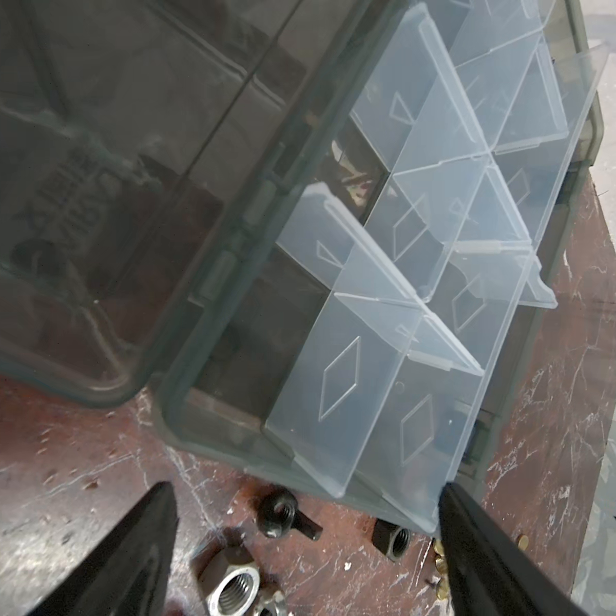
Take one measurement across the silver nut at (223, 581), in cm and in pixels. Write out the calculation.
True size: about 2.7 cm
Endpoints: (198, 581), (259, 581)
Size in the image = 259 - 198 = 61 px
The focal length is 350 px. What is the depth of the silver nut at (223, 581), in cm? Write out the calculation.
Distance from the camera = focal length * true size / size in the image = 350 * 2.7 / 61 = 15.5 cm
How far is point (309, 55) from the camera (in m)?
0.157
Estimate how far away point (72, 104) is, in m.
0.107
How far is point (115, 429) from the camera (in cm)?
12.5
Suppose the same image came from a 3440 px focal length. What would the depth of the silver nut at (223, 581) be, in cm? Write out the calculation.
Distance from the camera = focal length * true size / size in the image = 3440 * 2.7 / 61 = 152.3 cm
